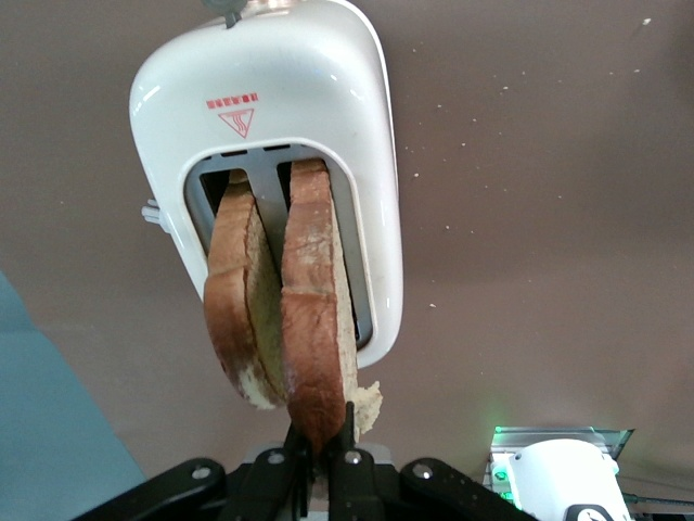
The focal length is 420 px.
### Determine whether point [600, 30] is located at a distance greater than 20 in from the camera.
no

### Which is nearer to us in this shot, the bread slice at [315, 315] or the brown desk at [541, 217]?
the bread slice

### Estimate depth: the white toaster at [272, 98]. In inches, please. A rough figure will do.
~7 in

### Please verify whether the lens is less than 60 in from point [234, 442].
yes

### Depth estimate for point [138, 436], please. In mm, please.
~649 mm

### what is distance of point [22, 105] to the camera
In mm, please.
~355 mm

